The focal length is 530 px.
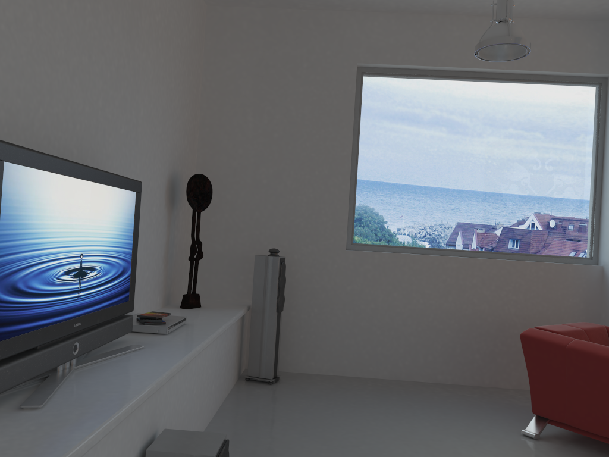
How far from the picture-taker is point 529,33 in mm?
4995

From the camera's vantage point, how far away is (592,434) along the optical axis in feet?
11.4

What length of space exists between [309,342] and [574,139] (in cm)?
321

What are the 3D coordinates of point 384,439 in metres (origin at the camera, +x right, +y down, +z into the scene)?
(0.53, 1.39, 3.49)

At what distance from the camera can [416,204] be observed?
5.15 m

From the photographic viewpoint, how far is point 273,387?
4.53 m

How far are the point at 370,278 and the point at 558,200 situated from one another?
1.96m

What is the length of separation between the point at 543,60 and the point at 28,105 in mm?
4508

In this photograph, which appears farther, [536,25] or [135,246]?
[536,25]

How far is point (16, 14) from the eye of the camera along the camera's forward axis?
2185 millimetres

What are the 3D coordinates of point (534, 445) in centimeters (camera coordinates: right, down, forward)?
(155, 146, 355)

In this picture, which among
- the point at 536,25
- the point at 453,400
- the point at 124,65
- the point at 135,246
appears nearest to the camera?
the point at 135,246

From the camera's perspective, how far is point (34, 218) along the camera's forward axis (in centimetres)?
198

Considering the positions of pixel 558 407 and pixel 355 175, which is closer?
pixel 558 407

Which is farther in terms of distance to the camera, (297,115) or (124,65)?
(297,115)

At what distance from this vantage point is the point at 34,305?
2006 mm

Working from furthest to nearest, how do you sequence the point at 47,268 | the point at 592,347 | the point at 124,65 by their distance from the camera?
the point at 592,347, the point at 124,65, the point at 47,268

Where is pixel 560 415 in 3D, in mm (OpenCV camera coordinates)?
(1759, 1281, 3624)

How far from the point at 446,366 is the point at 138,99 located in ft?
11.7

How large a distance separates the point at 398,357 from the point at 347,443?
174 centimetres

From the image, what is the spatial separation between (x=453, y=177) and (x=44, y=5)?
384 cm

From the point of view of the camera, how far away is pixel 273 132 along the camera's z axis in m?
5.11

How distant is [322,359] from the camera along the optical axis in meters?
5.04
